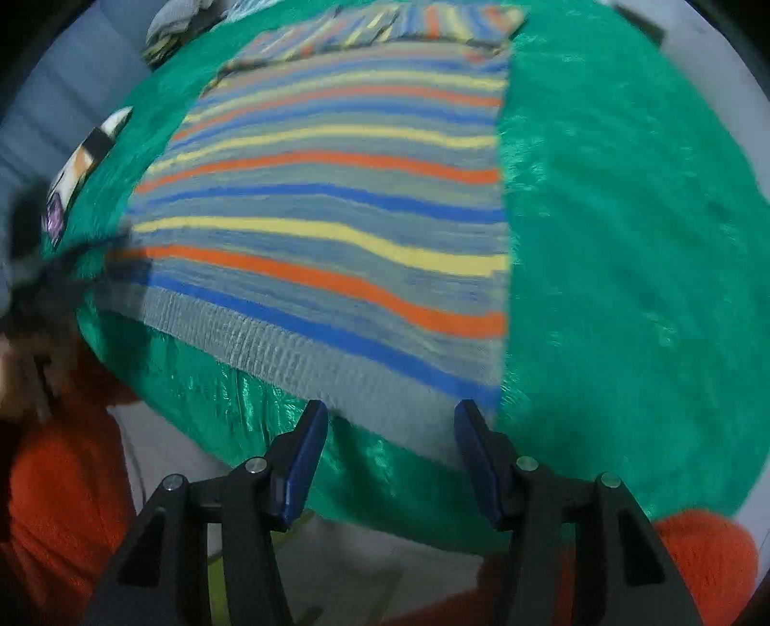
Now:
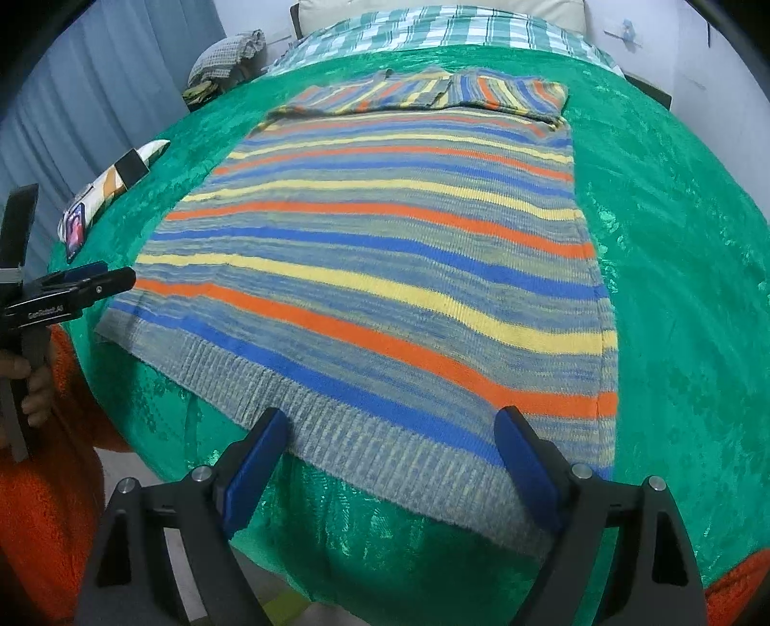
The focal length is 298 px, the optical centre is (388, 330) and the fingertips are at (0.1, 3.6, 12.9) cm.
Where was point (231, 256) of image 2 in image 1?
[188, 218]
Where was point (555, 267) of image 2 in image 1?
[453, 194]
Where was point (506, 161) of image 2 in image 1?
[433, 92]
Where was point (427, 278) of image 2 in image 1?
[339, 213]
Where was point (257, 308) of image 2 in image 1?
[210, 259]
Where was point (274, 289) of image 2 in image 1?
[221, 241]
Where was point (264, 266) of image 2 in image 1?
[214, 223]
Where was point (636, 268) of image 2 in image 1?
[552, 192]
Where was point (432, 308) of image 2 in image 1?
[339, 238]
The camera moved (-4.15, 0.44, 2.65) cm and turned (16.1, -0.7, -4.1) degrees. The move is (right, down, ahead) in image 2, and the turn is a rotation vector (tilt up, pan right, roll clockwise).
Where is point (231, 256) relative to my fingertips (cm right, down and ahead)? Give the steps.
In image 1: (188, 218)
Lens distortion: too large to triangulate
Depth ~ 17.1 cm
Right of the camera ~ -10.3 cm
Down from the camera ~ -4.8 cm
From the fingertips = (right, down, depth) - fingertips = (-10.3, -4.8, 17.1) - (0.1, 3.6, 12.9) = (-10.4, -8.4, 4.2) cm
Is that point where the fingertips would close? no
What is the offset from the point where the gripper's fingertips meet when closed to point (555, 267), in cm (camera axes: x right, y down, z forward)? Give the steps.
In image 1: (453, 194)
Lens distortion: too large to triangulate
Depth ~ 12.8 cm
Right of the camera ~ 8.3 cm
Down from the camera ~ -3.1 cm
From the fingertips = (right, down, depth) - fingertips = (8.3, -3.1, 12.8) - (0.1, 3.6, 12.9) = (8.2, -6.7, -0.1) cm
Is that point where the fingertips would close? no
